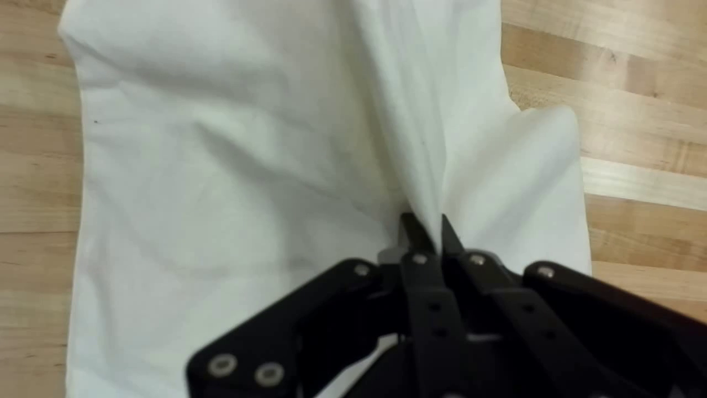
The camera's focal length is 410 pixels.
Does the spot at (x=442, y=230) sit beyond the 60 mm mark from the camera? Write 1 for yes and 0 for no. 1
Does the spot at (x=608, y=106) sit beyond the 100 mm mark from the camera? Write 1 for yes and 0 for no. 1
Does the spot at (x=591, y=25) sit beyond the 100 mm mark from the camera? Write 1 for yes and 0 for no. 1
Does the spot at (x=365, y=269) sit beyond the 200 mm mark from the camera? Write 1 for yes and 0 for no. 0
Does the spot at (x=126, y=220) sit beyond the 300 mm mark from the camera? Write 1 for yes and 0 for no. 0
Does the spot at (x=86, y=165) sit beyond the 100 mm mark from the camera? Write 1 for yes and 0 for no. 1
